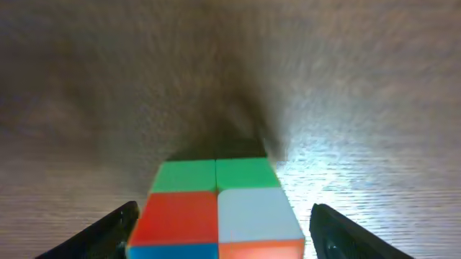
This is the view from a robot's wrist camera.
[INFO] alignment offset from the gripper axis to the cube located at (215, 208): left: 0.00 m, up: 0.02 m
[INFO] the cube located at (215, 208) depth (from camera): 0.07 m
